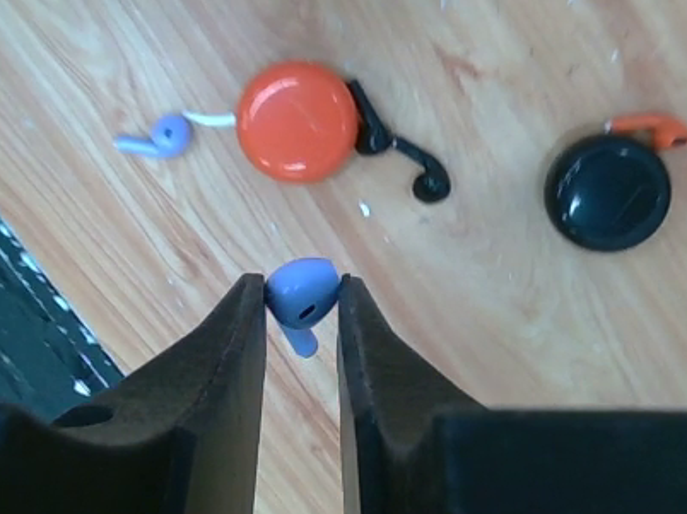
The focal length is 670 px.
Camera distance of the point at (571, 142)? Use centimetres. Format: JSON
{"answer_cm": 27.6}
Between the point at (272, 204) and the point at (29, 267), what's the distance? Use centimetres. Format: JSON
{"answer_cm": 11.6}
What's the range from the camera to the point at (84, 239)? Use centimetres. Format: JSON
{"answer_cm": 29.6}
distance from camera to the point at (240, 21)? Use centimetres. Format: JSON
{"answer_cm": 26.8}
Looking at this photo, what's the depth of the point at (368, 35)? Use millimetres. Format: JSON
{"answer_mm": 267}
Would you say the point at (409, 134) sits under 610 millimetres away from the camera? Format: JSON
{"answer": true}
